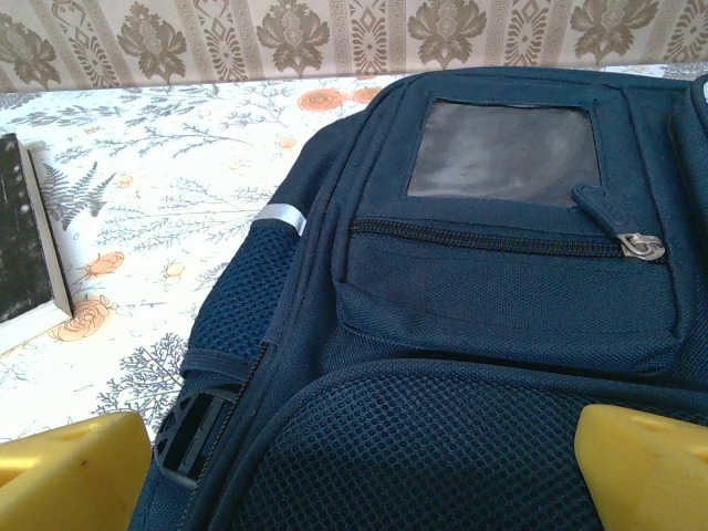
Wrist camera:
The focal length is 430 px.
Say which is more distant from the camera: the spot at pixel (333, 252) or the spot at pixel (602, 413). Reply in plain English. Answer: My answer is the spot at pixel (333, 252).
How far from the camera would you say the spot at pixel (68, 363) is (centimeters)? Reply in plain English. Answer: About 20.5 cm from the camera.
Is the separation between the spot at pixel (333, 47) and the camera under 22 cm? (Y/N) Answer: N
hey which is further back, the spot at pixel (318, 336) or the spot at pixel (157, 323)
Reply in plain English. Answer: My answer is the spot at pixel (157, 323).
Please determine how far apart the spot at pixel (333, 252) and the spot at pixel (333, 47) are. Measure in centimeters. Reply in plain English. Answer: Roughly 31.6 cm in a straight line.
Let me know the depth of the spot at pixel (649, 132). Measure in centimeters. Reply in plain English. Answer: 18.8 cm from the camera.
what is distance between the spot at pixel (318, 336) and the spot at pixel (157, 323)
Measure in centimeters. Reply in plain English. Answer: I'd say 11.6 cm.
